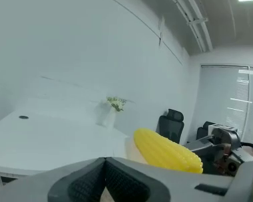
The surface at column 36, row 162 has a depth from the camera of 0.205 metres.
The estimated distance from the surface at column 113, row 44 to the surface at column 36, row 162 is 1.172 metres.
Seen from the camera, the surface at column 72, row 29 lies at a depth of 0.736 metres.
The segment joining the surface at column 159, row 70 and the surface at column 44, row 52 has a length of 1.564 metres.
The distance from the camera to the surface at column 159, row 70 is 1.620 metres.
From where the picture was taken, the surface at column 44, row 52 is about 0.607 metres away.
In this image, the surface at column 146, row 44 is behind the surface at column 118, row 21 by roughly 0.336 metres.
The 3D distance between the surface at column 118, row 21 and the surface at column 72, row 29 comes to 0.571 metres.
